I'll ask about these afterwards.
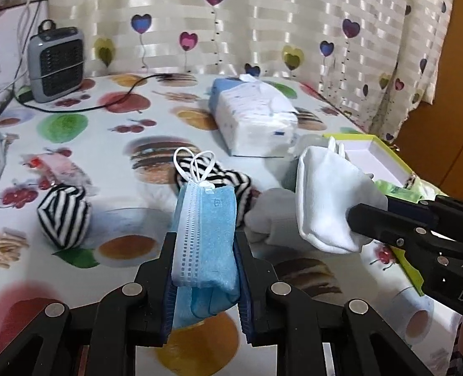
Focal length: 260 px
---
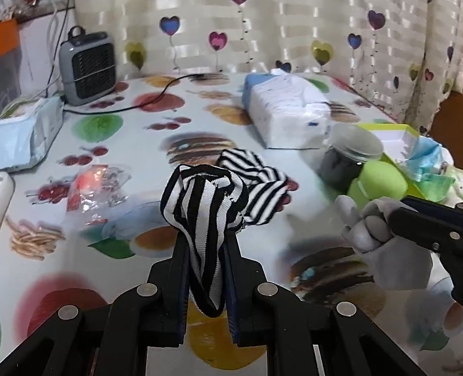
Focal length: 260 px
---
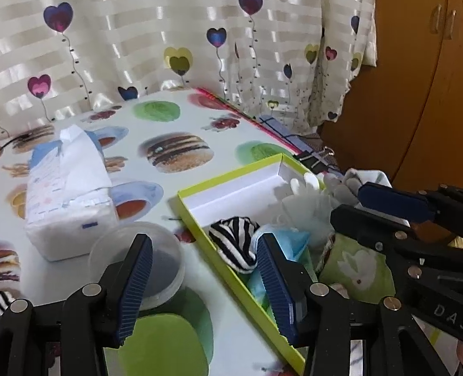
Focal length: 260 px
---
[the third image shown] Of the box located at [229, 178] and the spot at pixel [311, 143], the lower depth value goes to the box located at [229, 178].
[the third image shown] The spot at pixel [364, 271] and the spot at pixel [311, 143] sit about 670 millimetres from each other.
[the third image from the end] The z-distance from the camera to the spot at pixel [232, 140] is 325 millimetres.
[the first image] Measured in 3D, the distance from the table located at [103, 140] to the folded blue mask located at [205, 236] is 279 millimetres.
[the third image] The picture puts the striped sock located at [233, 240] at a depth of 201 millimetres.
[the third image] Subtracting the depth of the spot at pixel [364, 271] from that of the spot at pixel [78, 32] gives 197 millimetres.
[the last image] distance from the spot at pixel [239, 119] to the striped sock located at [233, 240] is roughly 299 millimetres
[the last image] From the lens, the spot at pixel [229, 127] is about 428 millimetres away.
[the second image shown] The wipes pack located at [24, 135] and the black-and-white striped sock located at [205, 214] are 278 millimetres apart.
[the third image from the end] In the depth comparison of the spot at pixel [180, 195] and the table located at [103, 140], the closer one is the spot at pixel [180, 195].
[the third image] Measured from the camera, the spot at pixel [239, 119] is 451 millimetres away.
